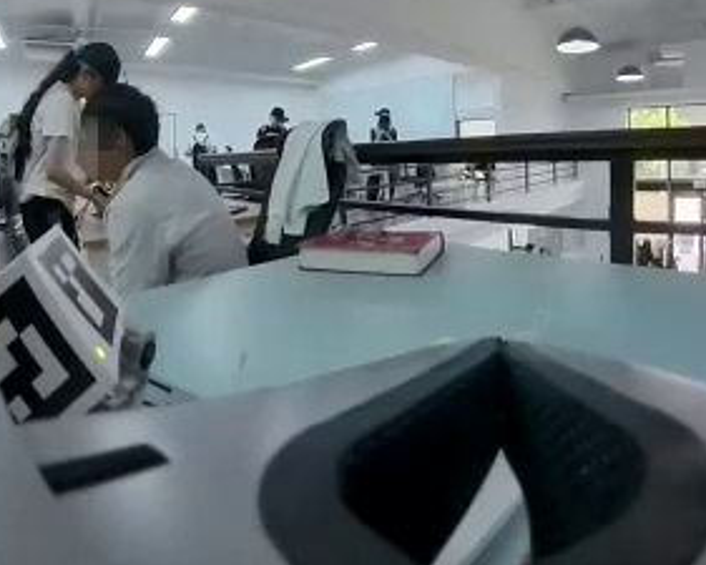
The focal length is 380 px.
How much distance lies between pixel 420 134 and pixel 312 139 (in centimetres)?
421.3

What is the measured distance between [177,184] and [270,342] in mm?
662

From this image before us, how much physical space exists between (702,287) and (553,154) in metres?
0.495

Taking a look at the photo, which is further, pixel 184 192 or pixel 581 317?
pixel 184 192

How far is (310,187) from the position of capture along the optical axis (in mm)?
1301

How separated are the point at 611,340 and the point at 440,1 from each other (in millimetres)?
4774

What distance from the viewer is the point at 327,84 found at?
5.821m

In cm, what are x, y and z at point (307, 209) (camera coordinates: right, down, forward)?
(-15.4, -23.3, 131.0)

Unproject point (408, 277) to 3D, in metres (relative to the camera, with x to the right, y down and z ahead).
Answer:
(0.104, -0.008, 0.759)

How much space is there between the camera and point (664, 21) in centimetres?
339.8

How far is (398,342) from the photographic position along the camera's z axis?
0.526 m

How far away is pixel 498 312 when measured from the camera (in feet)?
1.842

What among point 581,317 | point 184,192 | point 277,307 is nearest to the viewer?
point 581,317

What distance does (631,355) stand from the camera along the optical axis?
1.230 feet

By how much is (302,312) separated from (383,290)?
14.7 centimetres

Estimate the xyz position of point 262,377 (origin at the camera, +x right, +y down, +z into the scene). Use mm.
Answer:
(-107, 112, 488)

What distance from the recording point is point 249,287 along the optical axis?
805 millimetres

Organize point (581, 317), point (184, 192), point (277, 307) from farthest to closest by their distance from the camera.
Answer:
point (184, 192), point (277, 307), point (581, 317)

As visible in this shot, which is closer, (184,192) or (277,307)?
(277,307)

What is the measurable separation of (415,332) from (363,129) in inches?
215.80

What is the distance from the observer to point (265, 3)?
293.4 centimetres

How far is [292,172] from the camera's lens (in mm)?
1365
